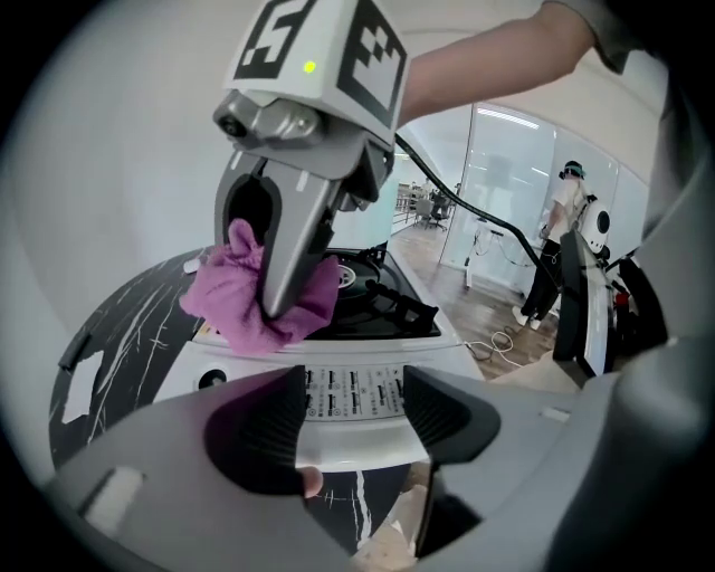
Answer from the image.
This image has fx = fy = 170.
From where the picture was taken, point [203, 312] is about 0.3 ft away.
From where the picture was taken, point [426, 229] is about 13.0 ft away.
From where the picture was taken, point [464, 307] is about 5.4 ft away.
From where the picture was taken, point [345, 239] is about 5.8 ft away.
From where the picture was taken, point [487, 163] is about 5.8 ft away.
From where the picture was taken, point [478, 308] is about 5.4 ft away.
